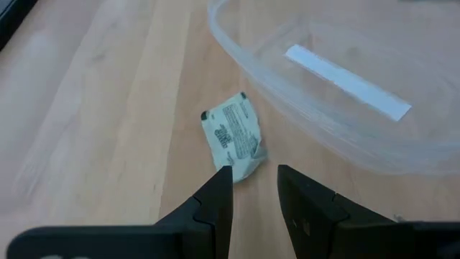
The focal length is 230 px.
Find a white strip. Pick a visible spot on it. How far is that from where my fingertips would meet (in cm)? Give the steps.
Where the fingertips would meet: at (253, 172), depth ≈ 11.0 cm
White strip: at (389, 104), depth ≈ 12.3 cm
Ahead = object depth - fingertip depth = 12.3 - 11.0 = 1.3 cm
Right of the fingertips ≈ 7.4 cm
Down from the fingertips ≈ -3.4 cm
Total distance = sqrt(ahead^2 + right^2 + down^2) = sqrt(1.3^2 + 7.4^2 + (-3.4)^2) = 8.2 cm
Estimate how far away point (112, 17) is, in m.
0.28
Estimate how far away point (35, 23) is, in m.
0.35
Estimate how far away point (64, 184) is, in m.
0.17
